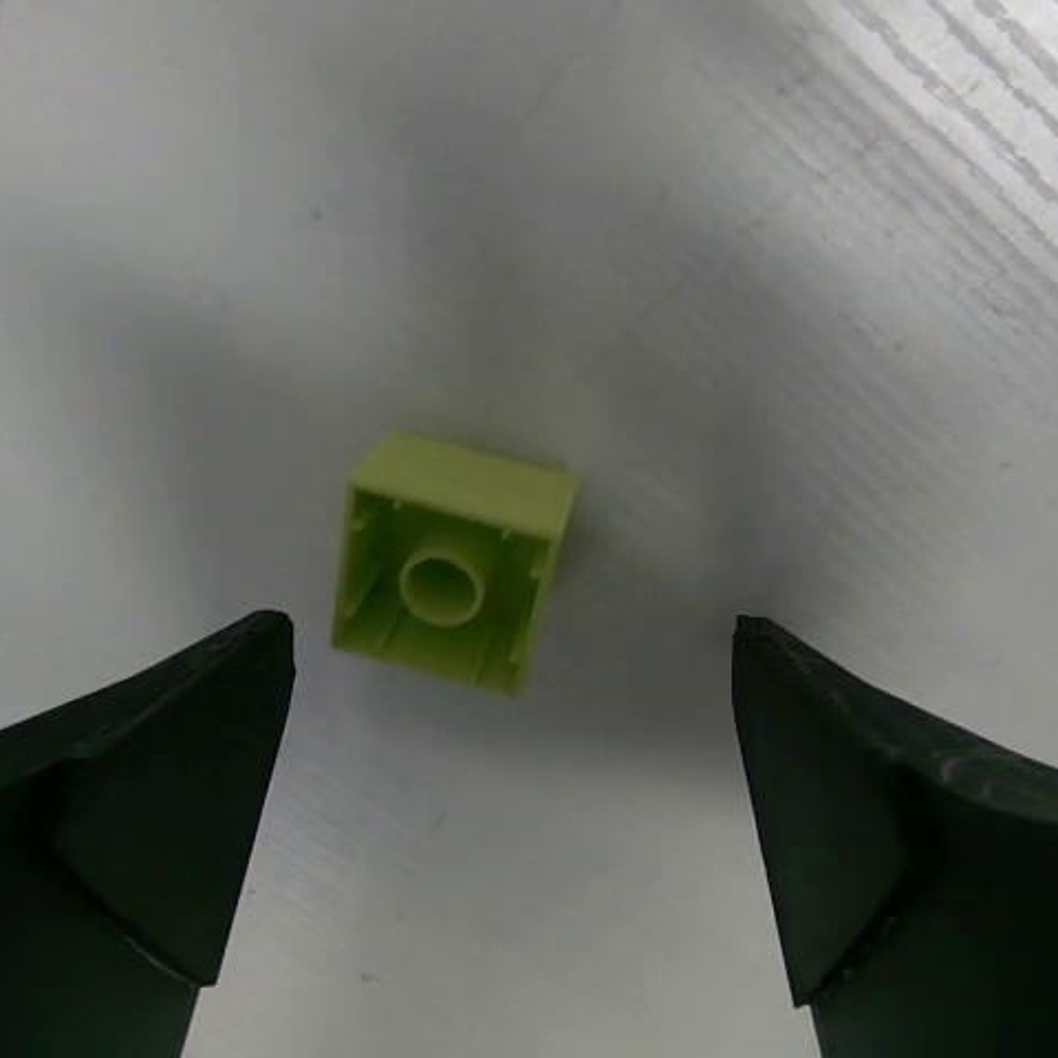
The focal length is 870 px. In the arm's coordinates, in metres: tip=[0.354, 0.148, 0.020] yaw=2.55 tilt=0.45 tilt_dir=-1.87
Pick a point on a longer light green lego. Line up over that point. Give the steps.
Longer light green lego: pixel (455, 530)
Going straight down, the gripper lands at: (507, 634)
Offset right in the picture ≈ -0.007 m
Offset up in the picture ≈ 0.023 m
Picture right, in the arm's axes = (cos(yaw), sin(yaw)) = (cos(2.55), sin(2.55)) = (-0.830, 0.558)
Picture up, in the arm's axes = (-sin(yaw), cos(yaw)) = (-0.558, -0.830)
Move = offset right · picture right + offset up · picture up = -0.007 · (-0.830, 0.558) + 0.023 · (-0.558, -0.830) = (-0.007, -0.023) m
Goal = tip + move = (0.354, 0.148) + (-0.007, -0.023) = (0.347, 0.125) m
Length of the move = √((-0.007)² + (-0.023)²) = 0.024 m
Lined up to begin with (within 0.02 m)? 0.024 ≥ 0.02, so no
